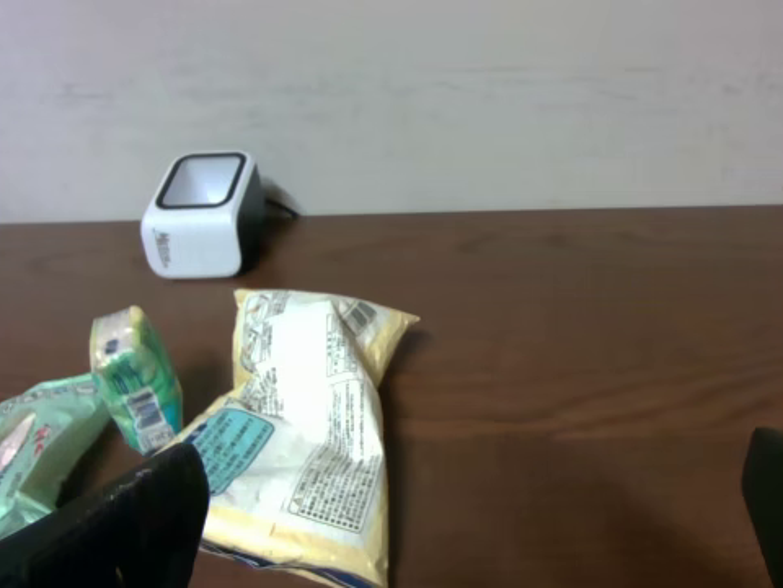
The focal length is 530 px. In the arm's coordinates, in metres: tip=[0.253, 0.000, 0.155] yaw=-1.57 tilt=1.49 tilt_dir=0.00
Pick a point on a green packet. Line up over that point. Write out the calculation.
Green packet: at (5, 481)
Where the gripper would land: below the picture
Gap right in the picture ≈ -0.236 m
Gap up in the picture ≈ 0.117 m
Picture right, in the arm's axes = (cos(yaw), sin(yaw)) = (cos(-1.57), sin(-1.57)) = (0.001, -1.000)
Picture up, in the arm's axes = (-sin(yaw), cos(yaw)) = (1.000, 0.001)
Move = gap right · picture right + gap up · picture up = -0.236 · (0.001, -1.000) + 0.117 · (1.000, 0.001) = (0.117, 0.236) m
Target = tip + move = (0.253, 0.000) + (0.117, 0.236) = (0.370, 0.236) m
Distance to move = √(0.117² + 0.236²) = 0.263 m
Lined up before moving (within 0.02 m)? 0.263 ≥ 0.02, so no
